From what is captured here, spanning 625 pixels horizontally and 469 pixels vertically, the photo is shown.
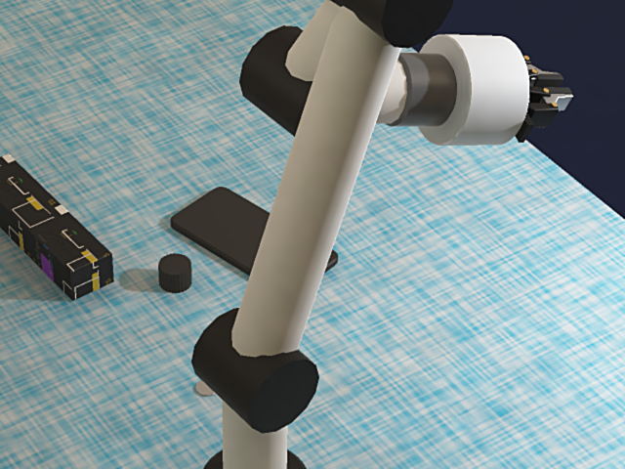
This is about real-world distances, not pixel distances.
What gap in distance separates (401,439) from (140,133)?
477 millimetres

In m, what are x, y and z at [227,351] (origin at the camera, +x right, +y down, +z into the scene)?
(-0.062, 0.085, 1.387)

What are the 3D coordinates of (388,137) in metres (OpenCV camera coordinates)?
(0.075, -0.096, 1.882)

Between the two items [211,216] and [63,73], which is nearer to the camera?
[211,216]

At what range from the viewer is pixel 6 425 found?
157.1cm

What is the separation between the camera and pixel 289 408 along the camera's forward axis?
140.2 cm

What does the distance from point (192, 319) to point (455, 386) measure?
239 millimetres

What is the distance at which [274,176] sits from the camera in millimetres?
1831

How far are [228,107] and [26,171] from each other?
0.239 metres

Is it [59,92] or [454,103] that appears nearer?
[454,103]

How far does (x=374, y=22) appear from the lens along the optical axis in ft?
4.085

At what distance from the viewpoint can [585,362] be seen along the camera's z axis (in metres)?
1.643

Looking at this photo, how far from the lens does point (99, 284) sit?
169.8 cm

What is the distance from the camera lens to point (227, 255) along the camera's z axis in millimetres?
1729

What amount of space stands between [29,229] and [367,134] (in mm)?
500

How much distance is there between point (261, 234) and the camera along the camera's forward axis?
1.751m
